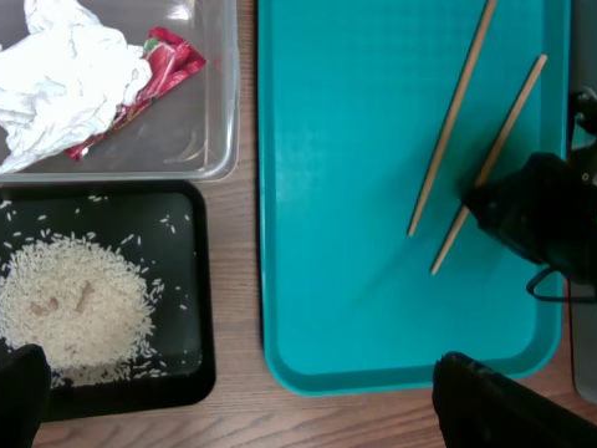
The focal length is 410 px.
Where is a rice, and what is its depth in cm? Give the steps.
Position in the image: (75, 309)
Edge pixels: (2, 278), (143, 348)
Span in pixels = √((143 - 2)² + (348 - 278)²) = 157 px
True span ≈ 13.4 cm
Depth = focal length · true span / span in pixels = 410 · 13.4 / 157 = 35.0 cm
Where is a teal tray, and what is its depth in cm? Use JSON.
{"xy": [362, 57], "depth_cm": 37.3}
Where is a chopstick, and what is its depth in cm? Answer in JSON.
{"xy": [542, 57], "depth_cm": 39.2}
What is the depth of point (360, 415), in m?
0.40
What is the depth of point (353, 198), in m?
0.38
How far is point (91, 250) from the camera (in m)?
0.35
